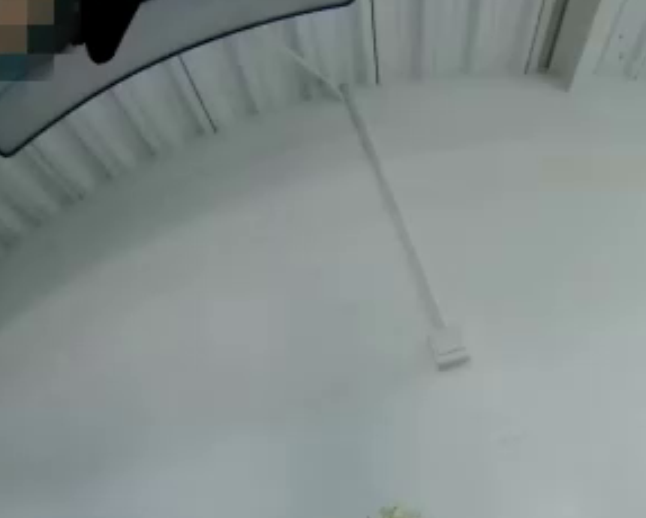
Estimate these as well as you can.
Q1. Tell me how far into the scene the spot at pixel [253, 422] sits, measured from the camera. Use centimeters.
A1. Approximately 81.8cm.

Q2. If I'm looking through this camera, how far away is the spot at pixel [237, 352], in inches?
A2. Approximately 37.3in.

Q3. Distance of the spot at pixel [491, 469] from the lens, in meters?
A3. Approximately 0.599m.

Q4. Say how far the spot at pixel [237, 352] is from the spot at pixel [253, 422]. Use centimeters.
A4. Approximately 20.4cm.

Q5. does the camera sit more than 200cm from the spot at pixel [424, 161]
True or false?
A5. False.

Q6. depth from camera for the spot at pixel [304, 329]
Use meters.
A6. Approximately 0.934m.

